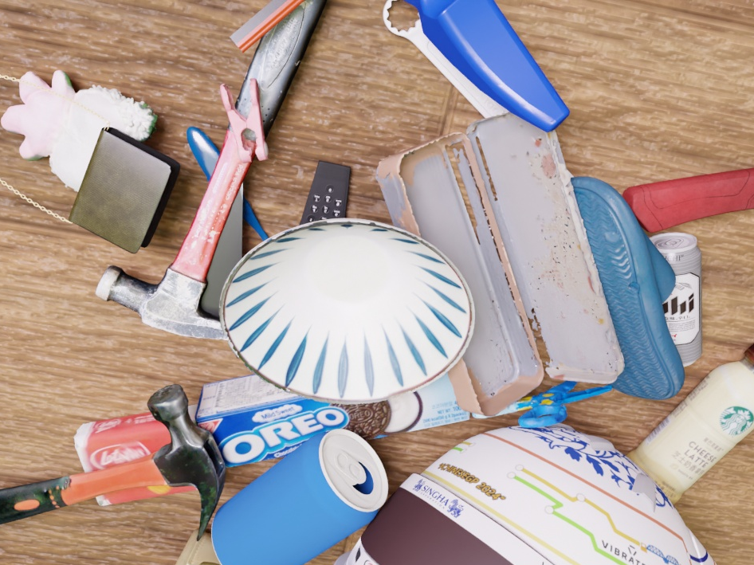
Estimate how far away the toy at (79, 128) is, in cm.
54.3
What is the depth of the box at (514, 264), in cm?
54.3
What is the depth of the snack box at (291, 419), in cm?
62.5
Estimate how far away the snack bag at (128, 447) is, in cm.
65.4
